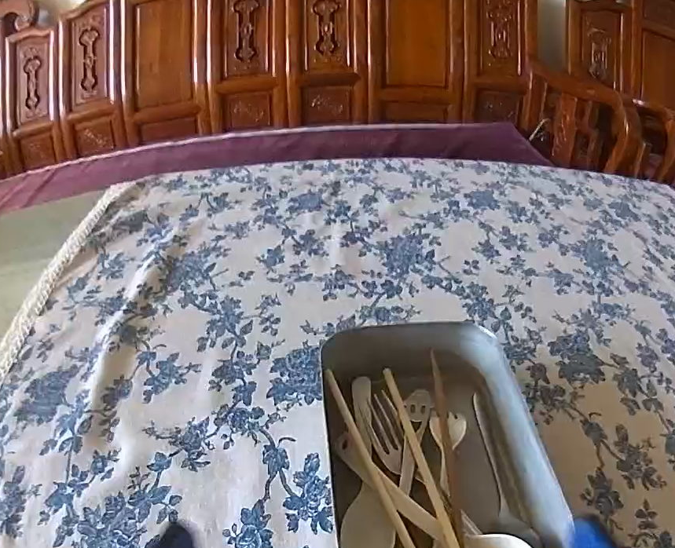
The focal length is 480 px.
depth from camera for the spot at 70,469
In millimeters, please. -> It's about 300 millimeters away.
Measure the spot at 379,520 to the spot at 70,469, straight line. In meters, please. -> Straight line: 0.233 meters.
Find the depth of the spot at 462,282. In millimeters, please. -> About 466 millimeters.
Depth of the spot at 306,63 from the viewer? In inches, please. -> About 50.9 inches.
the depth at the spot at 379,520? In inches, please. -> About 9.6 inches from the camera.
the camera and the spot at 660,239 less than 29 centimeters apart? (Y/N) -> N
